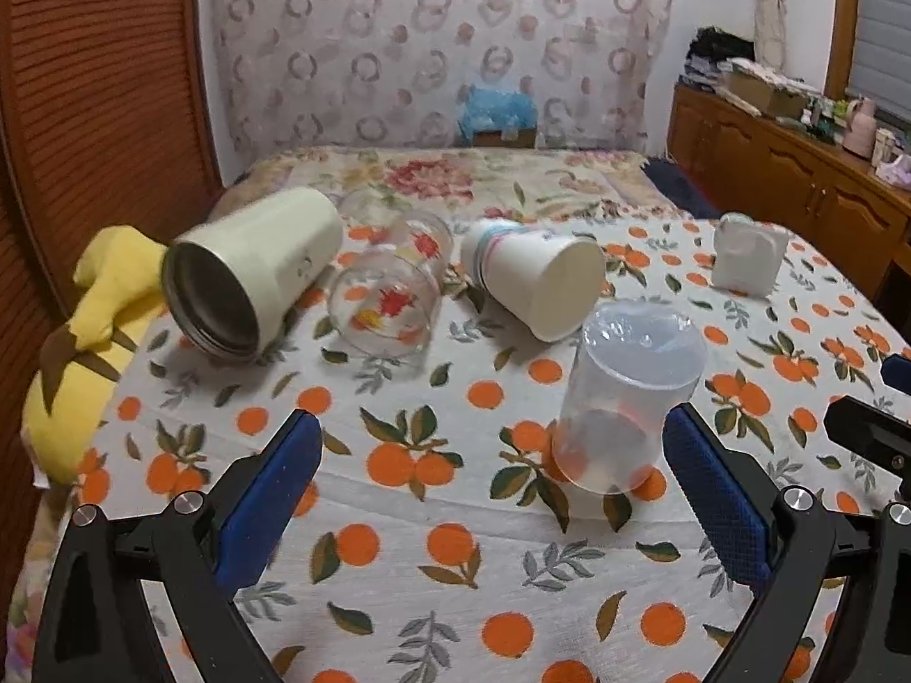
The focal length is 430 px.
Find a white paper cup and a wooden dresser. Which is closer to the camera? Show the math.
White paper cup: pixel (546, 277), depth ≈ 24.8 cm
Wooden dresser: pixel (755, 167), depth ≈ 151.6 cm
Compare the depths: 24.8 < 151.6
Closer: white paper cup
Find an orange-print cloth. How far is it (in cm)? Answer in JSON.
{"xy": [442, 576], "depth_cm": 15.5}
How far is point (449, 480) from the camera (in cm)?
19.7
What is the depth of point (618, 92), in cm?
199.3
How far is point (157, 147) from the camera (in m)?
0.780
